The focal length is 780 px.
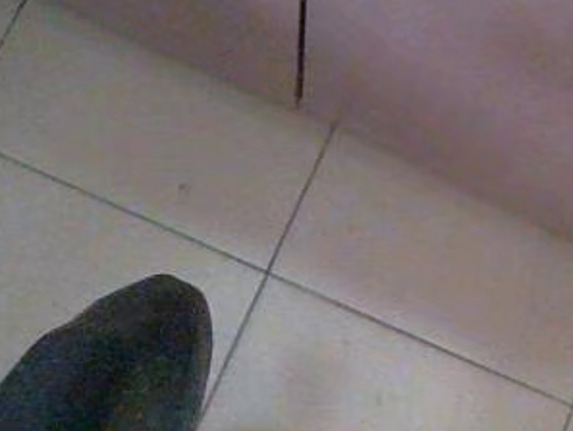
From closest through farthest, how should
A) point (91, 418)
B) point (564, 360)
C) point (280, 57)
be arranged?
point (91, 418), point (280, 57), point (564, 360)

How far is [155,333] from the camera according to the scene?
8.6 cm

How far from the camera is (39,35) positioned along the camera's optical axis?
0.728 meters

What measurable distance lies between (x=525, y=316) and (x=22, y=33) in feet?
1.681

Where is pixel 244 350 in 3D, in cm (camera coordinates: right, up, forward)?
(-3.6, -11.9, 69.0)

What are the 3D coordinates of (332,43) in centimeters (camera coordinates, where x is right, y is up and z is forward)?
(3.0, 10.7, 49.3)

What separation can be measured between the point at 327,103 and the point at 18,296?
1.020ft

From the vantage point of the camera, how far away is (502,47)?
0.386 metres

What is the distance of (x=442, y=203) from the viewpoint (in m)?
0.702

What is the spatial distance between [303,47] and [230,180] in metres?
0.208

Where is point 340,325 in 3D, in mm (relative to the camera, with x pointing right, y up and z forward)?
(49, -98, 691)

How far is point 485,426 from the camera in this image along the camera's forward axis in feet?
2.208

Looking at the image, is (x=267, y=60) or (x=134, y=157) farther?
(x=134, y=157)

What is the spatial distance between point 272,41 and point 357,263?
0.232 m

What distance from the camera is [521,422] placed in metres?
0.672

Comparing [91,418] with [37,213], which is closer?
[91,418]

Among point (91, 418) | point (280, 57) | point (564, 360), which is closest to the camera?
point (91, 418)

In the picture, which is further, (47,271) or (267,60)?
(47,271)

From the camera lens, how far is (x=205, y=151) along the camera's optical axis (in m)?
0.711

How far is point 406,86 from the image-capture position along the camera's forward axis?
0.504 m

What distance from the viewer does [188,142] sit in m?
0.712

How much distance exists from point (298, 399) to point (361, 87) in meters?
0.287

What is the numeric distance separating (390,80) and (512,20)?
15.3cm
